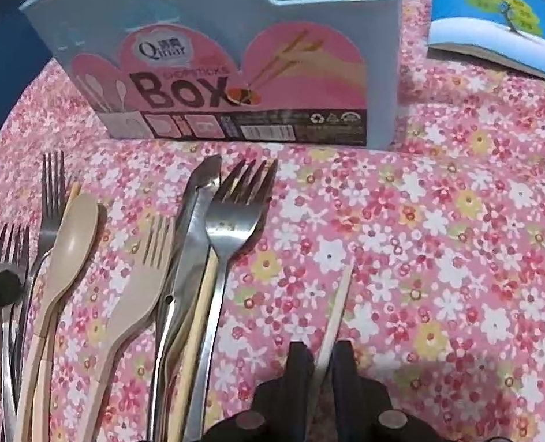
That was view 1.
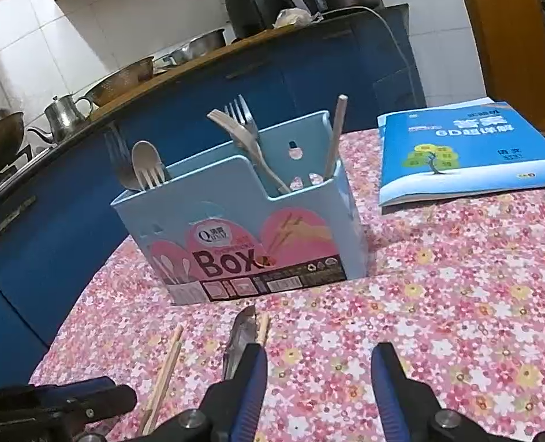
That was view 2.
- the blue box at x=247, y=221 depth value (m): 0.246
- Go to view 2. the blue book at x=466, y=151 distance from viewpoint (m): 0.330
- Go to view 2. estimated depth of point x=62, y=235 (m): 0.617
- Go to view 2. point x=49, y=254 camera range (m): 0.603
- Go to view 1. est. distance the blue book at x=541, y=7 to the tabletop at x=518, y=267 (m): 0.243
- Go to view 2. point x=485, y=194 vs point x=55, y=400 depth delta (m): 0.087
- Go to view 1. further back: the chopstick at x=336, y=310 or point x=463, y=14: point x=463, y=14
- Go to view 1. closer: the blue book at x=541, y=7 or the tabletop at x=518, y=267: tabletop
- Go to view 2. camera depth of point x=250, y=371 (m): 0.101
